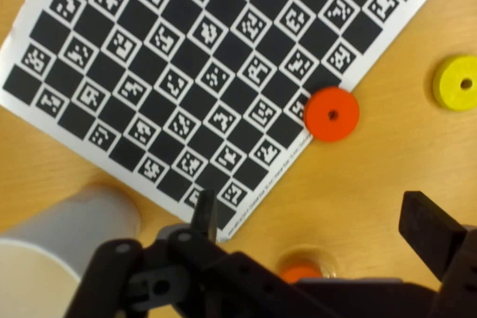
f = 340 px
### If a person has spotted the yellow disc-shaped block near (463,79), is looking leftward in the picture the right advice for finding the round orange block near (332,112)?
yes

### In image terms, which way, left or right, should the gripper shift to go from the round orange block near (332,112) over to the yellow disc-shaped block near (463,79)?
right

### Sliding the black-and-white chequered board near (165,73) straight sideways out of the frame, which way is the longer trip, left or right?
right

